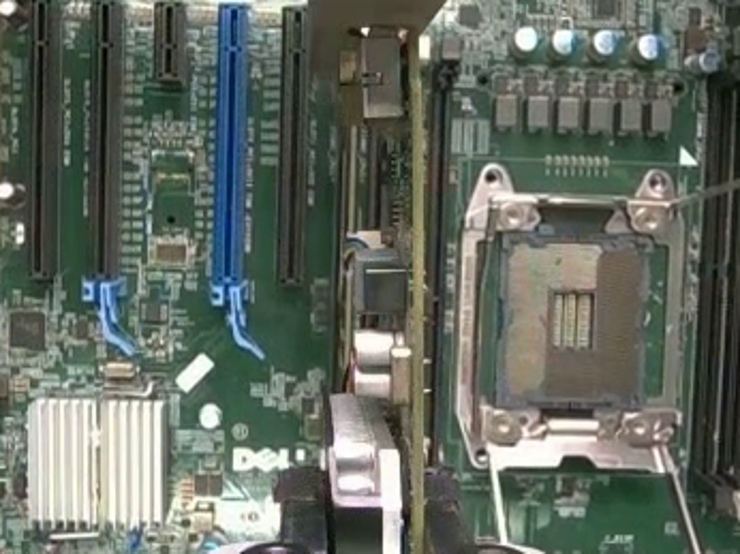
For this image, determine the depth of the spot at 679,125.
11.4 in or so.

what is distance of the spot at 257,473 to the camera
About 11.3 in from the camera.

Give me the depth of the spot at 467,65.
11.0 in, roughly.

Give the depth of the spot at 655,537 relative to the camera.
Maybe 11.9 in.

